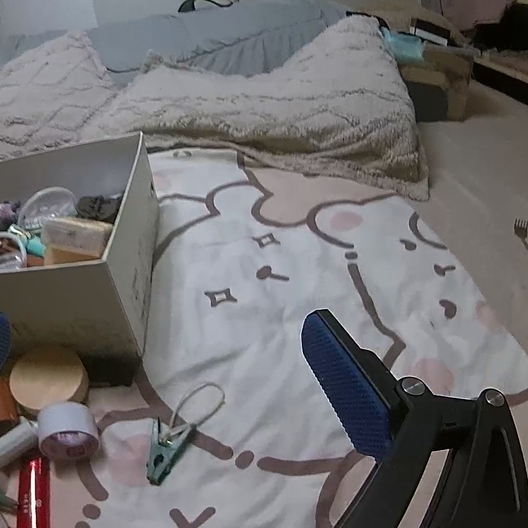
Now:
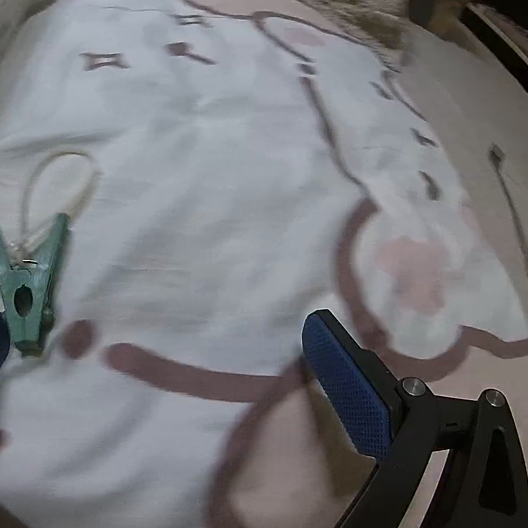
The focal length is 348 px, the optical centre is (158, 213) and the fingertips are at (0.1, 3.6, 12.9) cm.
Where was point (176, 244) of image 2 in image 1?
[286, 405]
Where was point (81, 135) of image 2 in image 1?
[223, 355]
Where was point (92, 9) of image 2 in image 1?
[199, 249]
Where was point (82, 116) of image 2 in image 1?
[220, 343]
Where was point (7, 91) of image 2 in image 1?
[166, 331]
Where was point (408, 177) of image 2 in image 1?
[430, 310]
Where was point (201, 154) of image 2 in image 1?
[291, 349]
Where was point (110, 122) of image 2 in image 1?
[237, 343]
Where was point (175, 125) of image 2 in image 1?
[274, 335]
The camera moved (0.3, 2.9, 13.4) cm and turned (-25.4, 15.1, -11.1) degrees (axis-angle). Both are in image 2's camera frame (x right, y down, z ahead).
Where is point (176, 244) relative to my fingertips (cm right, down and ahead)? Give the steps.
Same point in image 1: (286, 405)
Lens distortion: too large to triangulate
Estimated depth ≈ 13.4 cm
Right of the camera = (x - centre x) · depth / focal length = (176 - 158) · 13.4 / 348 = 0.7 cm
Down from the camera = (y - centre y) · depth / focal length = (244 - 213) · 13.4 / 348 = 1.2 cm
From the fingertips = (right, down, depth) - fingertips = (0.7, 1.2, 13.4) - (0.1, 3.6, 12.9) = (0.6, -2.4, 0.5) cm
Between the fingers? no
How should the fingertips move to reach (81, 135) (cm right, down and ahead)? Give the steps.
Same point in image 1: (223, 355)
Lens distortion: too large to triangulate
Estimated depth ≈ 16.1 cm
Right of the camera ≈ -3.7 cm
Down from the camera ≈ -3.7 cm
From the fingertips = (right, down, depth) - fingertips = (-3.7, -3.7, 16.1) - (0.1, 3.6, 12.9) = (-3.8, -7.3, 3.2) cm
Between the fingers? no
